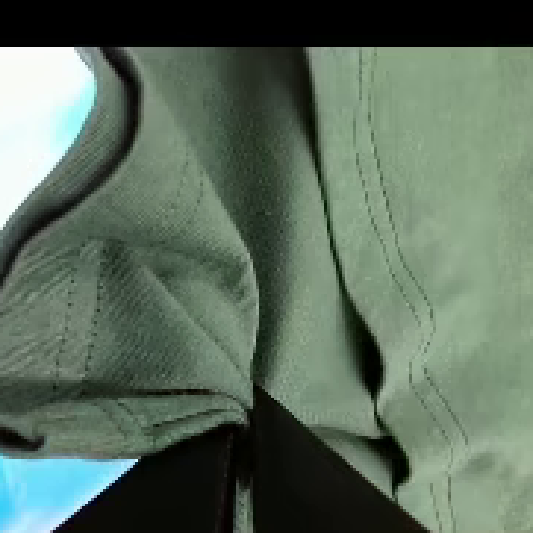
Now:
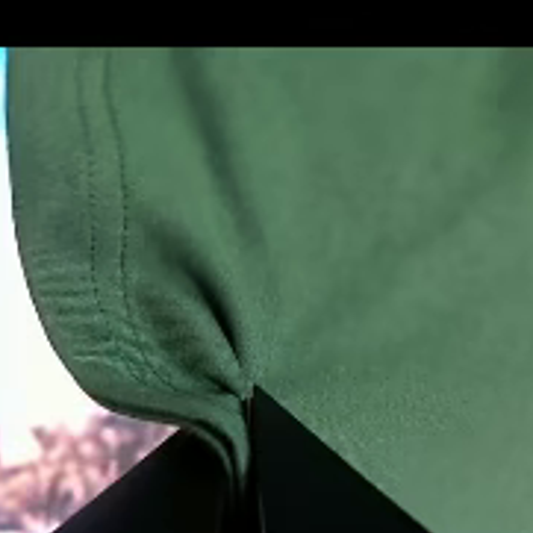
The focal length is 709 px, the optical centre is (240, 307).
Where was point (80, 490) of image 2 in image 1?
out of view
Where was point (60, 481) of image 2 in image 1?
out of view
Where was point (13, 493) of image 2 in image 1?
out of view
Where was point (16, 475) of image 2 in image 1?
out of view
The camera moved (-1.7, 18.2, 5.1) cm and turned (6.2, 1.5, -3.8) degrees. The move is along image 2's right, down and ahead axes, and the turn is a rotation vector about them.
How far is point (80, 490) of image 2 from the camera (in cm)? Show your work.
Same point in image 1: out of view, so can't triangulate
Estimated depth ≈ 19.3 cm
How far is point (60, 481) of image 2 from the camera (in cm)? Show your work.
Same point in image 1: out of view, so can't triangulate
Estimated depth ≈ 19.0 cm
